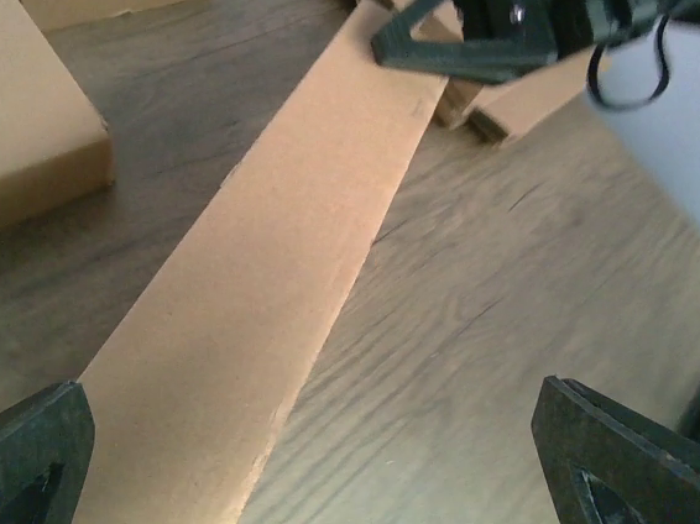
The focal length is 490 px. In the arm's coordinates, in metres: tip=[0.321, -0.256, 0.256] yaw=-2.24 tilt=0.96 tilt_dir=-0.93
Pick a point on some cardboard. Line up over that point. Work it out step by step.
Cardboard: at (10, 140)
Going straight down, the gripper lands at: (247, 435)
Error right in the image ≈ -0.125 m
Error up in the image ≈ 0.170 m
Image right, in the arm's axes = (cos(yaw), sin(yaw)) = (cos(-2.24), sin(-2.24)) = (-0.620, -0.784)
Image up, in the arm's axes = (-sin(yaw), cos(yaw)) = (0.784, -0.620)
Move = error right × image right + error up × image up = -0.125 × (-0.620, -0.784) + 0.170 × (0.784, -0.620) = (0.211, -0.007) m
New position = tip + move = (0.321, -0.256) + (0.211, -0.007) = (0.532, -0.263) m
Distance to move = √(0.211² + (-0.007)²) = 0.211 m
Already lined up (within 0.02 m)? 0.211 ≥ 0.02, so no
